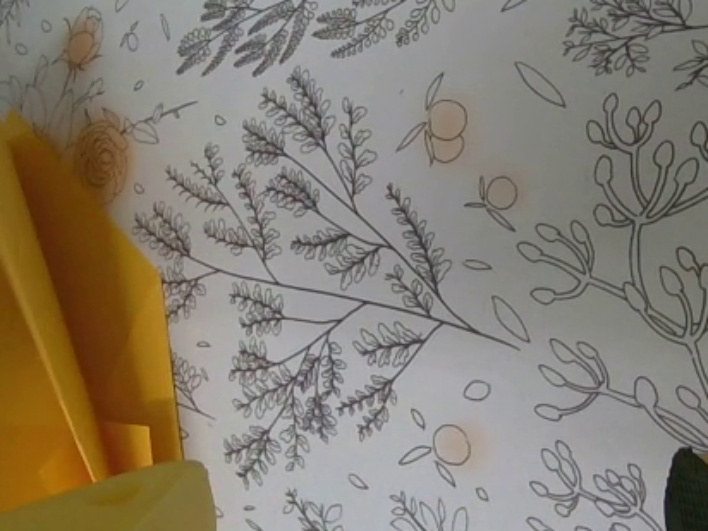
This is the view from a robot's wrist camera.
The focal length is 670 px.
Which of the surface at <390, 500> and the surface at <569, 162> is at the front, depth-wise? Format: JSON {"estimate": "surface at <569, 162>"}
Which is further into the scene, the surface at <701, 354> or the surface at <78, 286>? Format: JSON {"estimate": "surface at <78, 286>"}
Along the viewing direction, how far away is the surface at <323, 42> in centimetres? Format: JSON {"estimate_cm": 16.0}
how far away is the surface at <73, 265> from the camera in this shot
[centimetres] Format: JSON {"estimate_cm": 21.6}
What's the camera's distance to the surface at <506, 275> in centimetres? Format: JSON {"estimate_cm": 13.5}
